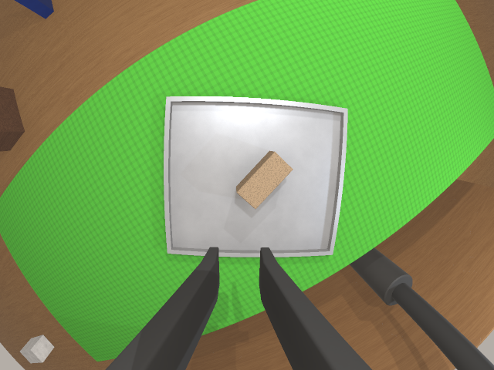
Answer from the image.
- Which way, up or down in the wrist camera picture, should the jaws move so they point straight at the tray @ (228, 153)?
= up
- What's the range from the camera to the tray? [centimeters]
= 36.6
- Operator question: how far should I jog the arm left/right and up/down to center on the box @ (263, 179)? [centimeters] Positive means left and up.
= (-3.3, +1.5)
